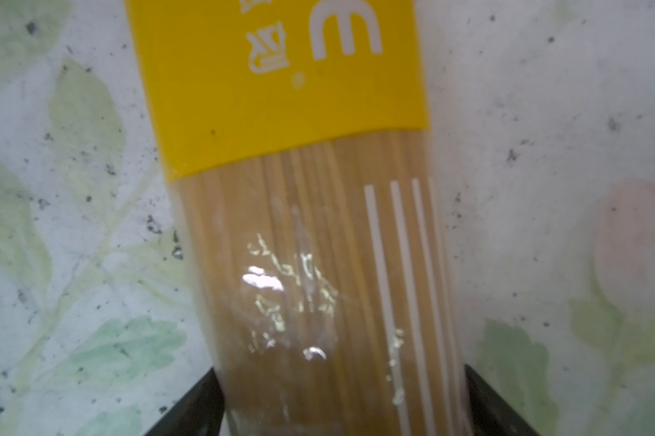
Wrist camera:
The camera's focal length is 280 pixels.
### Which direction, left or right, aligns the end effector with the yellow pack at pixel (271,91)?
To line up with the yellow pack at pixel (271,91), the gripper must shift left.

